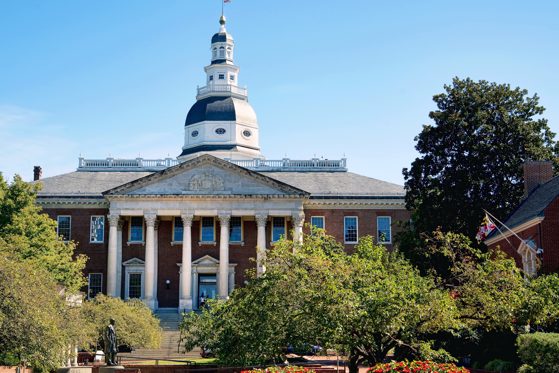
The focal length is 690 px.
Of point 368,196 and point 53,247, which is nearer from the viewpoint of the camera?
point 53,247

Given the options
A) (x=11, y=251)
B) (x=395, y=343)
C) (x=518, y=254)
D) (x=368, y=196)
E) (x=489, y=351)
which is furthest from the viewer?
(x=368, y=196)

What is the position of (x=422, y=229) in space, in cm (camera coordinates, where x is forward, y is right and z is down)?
(4528, 923, 276)

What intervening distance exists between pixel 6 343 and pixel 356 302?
10.3 metres

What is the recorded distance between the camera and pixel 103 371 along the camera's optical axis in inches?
1080

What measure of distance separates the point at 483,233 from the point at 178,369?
16653mm

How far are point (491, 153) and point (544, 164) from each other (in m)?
3.21

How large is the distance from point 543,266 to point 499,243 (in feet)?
26.6

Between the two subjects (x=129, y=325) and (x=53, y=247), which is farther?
(x=53, y=247)

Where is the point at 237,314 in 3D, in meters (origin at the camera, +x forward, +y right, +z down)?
(23.12, -1.39, 4.27)

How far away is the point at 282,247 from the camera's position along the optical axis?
2149cm

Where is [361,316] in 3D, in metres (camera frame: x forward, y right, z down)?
(18.26, 2.16, 3.42)

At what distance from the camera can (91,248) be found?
2269 inches

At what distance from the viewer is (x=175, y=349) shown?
43.0m

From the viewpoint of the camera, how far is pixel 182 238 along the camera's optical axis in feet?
191

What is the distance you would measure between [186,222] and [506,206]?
80.9ft

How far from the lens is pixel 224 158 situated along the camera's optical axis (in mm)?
71706

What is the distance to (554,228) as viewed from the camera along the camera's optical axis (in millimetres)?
35877

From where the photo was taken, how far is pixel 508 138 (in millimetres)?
44509

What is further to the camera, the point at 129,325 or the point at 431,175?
the point at 431,175

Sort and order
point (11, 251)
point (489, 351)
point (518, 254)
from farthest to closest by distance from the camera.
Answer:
point (518, 254) → point (489, 351) → point (11, 251)

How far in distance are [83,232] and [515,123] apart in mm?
34966

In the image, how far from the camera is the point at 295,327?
774 inches
